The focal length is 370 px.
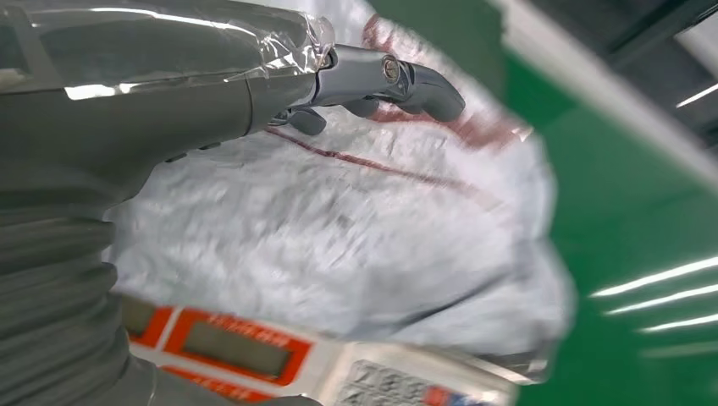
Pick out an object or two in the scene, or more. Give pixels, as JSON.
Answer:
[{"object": "parcel", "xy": [339, 245]}]

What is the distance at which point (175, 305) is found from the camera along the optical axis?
6.78 inches
